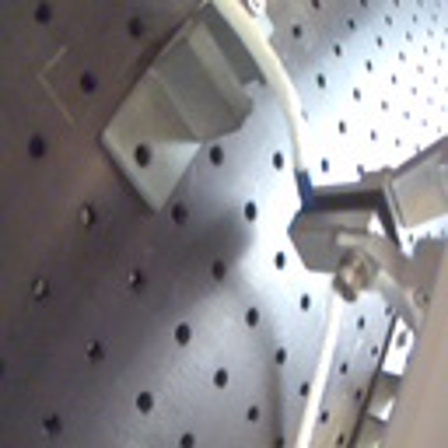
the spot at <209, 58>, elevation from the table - 0.028 m.
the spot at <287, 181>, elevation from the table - 0.000 m.
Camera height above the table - 0.120 m.
